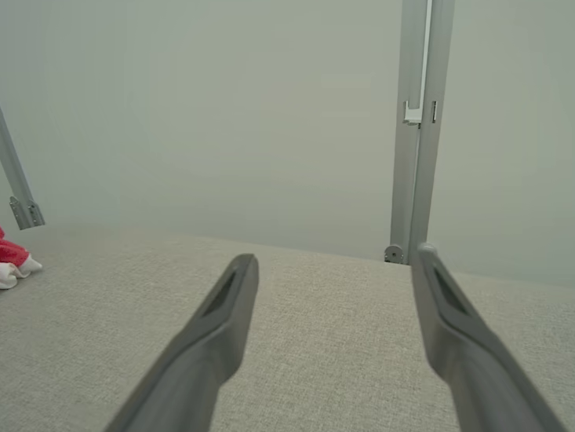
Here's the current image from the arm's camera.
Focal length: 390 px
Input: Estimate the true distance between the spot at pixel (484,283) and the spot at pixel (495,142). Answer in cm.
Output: 30.3 cm
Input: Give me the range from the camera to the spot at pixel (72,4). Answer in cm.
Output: 80.6 cm
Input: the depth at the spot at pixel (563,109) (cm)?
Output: 54.2 cm
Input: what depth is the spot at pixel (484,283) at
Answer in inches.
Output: 15.6 in
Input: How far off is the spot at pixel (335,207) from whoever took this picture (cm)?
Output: 74.6 cm
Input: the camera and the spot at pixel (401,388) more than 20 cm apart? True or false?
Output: true
